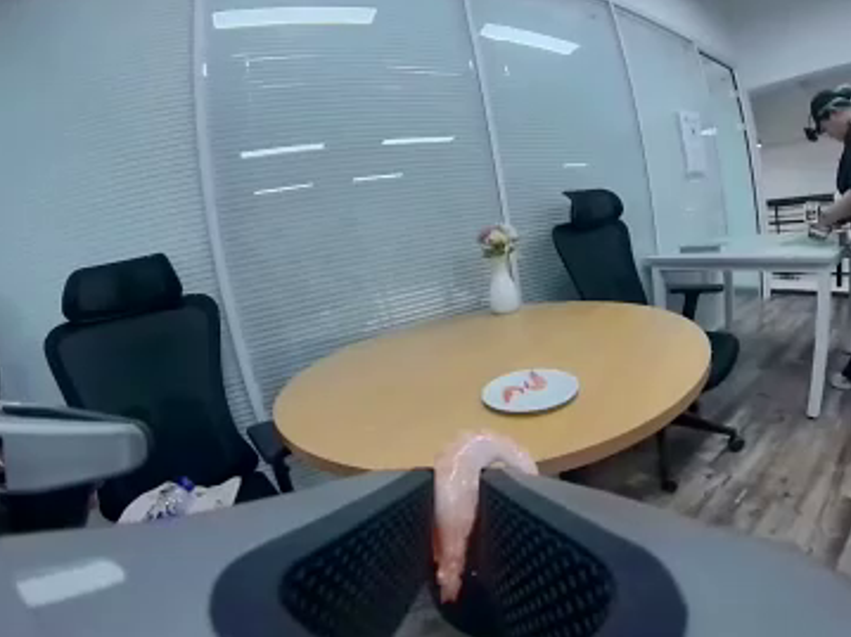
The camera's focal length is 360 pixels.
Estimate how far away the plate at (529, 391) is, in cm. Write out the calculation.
Physical span ≈ 15.2 cm
Edges: (482, 390), (577, 390)
Span in pixels = 577 - 482 = 95 px
Depth = focal length * physical span / span in pixels = 360 * 15.2 / 95 = 57.6 cm
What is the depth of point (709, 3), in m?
2.379
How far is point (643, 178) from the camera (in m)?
1.907
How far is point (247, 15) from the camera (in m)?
1.005
